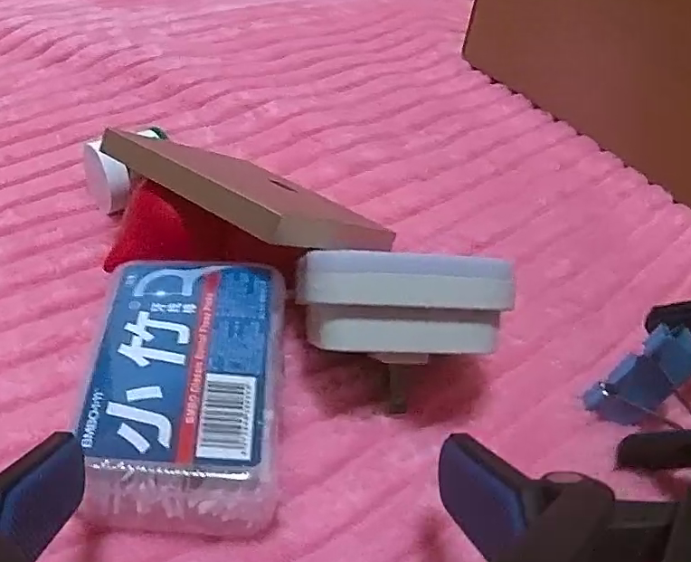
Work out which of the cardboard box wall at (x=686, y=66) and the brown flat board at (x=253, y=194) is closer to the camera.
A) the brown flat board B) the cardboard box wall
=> A) the brown flat board
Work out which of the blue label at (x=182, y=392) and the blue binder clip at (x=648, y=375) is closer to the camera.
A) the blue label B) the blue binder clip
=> A) the blue label
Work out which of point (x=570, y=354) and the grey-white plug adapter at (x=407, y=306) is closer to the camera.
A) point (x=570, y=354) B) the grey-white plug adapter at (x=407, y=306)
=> B) the grey-white plug adapter at (x=407, y=306)
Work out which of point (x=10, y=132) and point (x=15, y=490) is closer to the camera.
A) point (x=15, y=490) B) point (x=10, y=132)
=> A) point (x=15, y=490)
